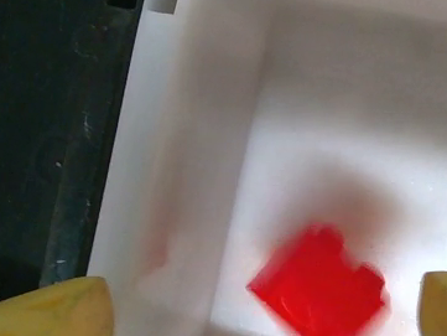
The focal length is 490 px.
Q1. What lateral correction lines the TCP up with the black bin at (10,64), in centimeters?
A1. 10.2 centimeters to the left

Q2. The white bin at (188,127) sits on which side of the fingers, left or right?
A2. Left

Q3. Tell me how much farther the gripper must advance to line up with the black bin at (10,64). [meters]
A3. Roughly 0.117 meters

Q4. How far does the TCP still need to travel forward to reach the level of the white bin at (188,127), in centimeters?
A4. Roughly 3.4 centimeters

